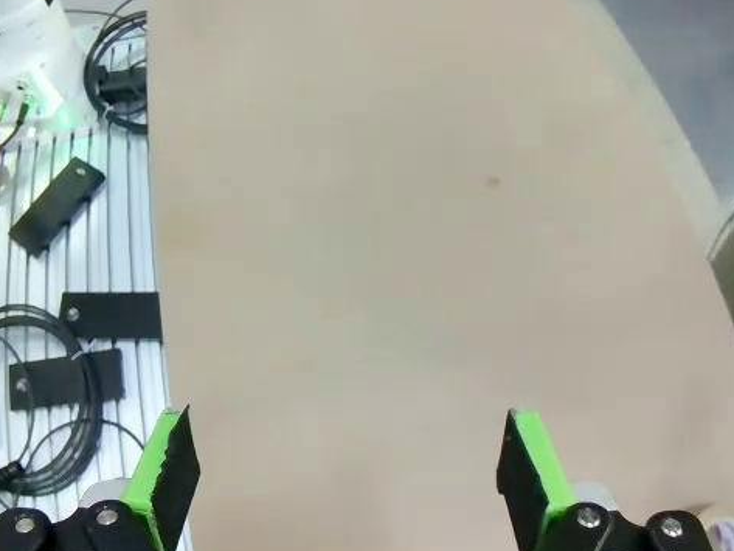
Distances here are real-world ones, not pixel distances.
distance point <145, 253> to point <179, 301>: 0.214 m.
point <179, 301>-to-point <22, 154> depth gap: 0.213 m.
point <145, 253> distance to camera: 0.683 m.
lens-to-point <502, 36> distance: 0.689 m.
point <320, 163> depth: 0.581 m.
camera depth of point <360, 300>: 0.524 m.
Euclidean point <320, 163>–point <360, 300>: 0.157 m.
